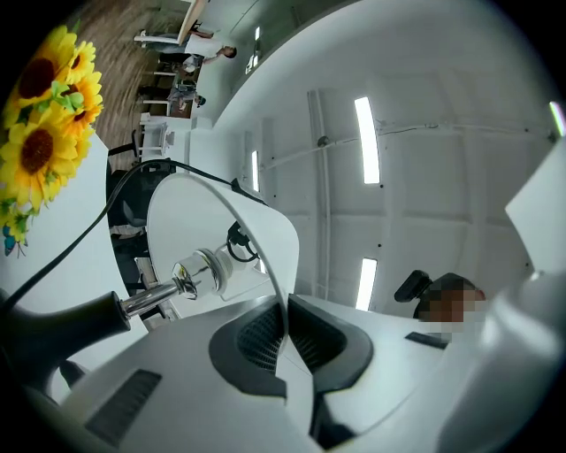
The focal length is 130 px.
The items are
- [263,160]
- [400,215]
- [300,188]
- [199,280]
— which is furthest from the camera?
[263,160]

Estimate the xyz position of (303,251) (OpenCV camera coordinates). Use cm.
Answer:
(45.5, 56.3, 312.3)

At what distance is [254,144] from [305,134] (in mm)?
1670

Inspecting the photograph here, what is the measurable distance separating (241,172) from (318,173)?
2456 mm

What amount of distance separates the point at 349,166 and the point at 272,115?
260.3cm

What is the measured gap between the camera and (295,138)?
2.746 metres

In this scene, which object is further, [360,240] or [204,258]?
[360,240]

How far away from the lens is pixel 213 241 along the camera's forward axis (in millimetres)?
143

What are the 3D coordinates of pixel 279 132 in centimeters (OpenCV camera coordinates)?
(-12.0, -246.3, 301.0)

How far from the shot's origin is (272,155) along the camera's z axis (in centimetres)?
330.8

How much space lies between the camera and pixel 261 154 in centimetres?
336.2

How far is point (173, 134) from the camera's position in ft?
7.985

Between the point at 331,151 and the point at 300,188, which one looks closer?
the point at 331,151

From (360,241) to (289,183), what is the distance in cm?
203.4

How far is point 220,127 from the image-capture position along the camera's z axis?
3193mm

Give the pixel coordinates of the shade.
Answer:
[203, 221]

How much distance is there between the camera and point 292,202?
317.2cm

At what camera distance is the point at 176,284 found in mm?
111
